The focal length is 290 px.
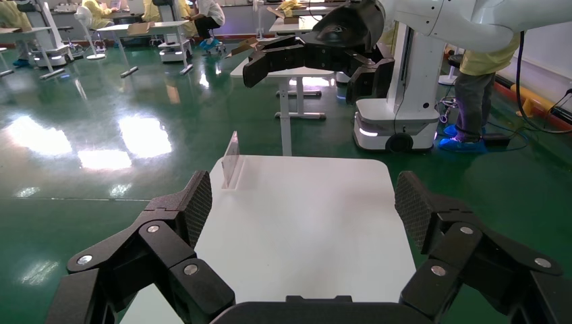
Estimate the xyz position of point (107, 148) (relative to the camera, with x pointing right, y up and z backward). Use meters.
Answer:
(-1.617, 0.156, -2.633)

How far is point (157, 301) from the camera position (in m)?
0.568

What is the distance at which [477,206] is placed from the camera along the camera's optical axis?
189.7 centimetres

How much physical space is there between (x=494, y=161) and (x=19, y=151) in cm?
407.3

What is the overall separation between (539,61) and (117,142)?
4227 millimetres

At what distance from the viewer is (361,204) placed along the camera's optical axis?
84.0 cm

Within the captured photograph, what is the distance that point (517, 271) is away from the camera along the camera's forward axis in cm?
9.3

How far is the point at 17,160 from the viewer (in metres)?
2.486

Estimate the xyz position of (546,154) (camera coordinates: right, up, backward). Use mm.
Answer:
(2258, 98, -2524)

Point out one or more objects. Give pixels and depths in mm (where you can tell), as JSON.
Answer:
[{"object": "person", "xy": [473, 88], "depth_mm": 2078}, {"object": "clear acrylic stand", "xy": [230, 162]}]

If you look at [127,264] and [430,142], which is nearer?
[127,264]

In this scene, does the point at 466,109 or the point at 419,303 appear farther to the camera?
the point at 466,109

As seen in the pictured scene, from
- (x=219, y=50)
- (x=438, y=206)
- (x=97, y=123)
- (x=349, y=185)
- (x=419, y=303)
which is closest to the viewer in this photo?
(x=419, y=303)

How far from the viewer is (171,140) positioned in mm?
2753

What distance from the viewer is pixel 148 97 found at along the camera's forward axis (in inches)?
143.10

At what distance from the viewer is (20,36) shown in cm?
438.5

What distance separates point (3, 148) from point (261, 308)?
3628 mm

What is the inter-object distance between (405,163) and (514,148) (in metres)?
1.144
